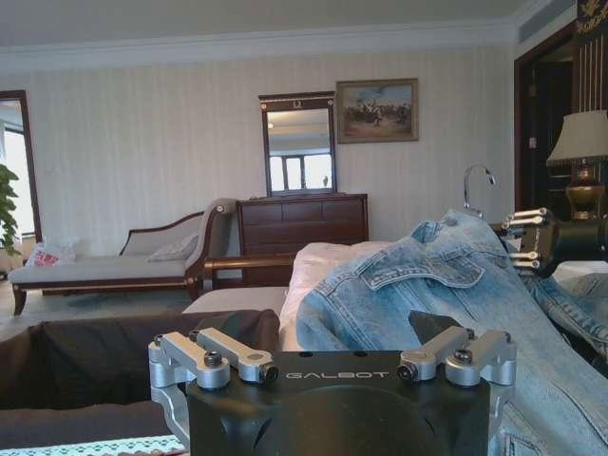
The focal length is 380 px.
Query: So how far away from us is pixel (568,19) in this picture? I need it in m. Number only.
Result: 2.90
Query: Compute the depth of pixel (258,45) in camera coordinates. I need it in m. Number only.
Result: 3.57
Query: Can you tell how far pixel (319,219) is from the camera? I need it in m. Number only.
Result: 3.28
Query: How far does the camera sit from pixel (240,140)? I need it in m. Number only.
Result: 3.66
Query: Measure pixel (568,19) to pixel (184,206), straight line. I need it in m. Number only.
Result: 3.63
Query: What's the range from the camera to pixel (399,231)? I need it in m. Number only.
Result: 3.74
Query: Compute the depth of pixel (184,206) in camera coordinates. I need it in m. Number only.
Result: 3.71
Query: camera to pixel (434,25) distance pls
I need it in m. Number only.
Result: 3.60
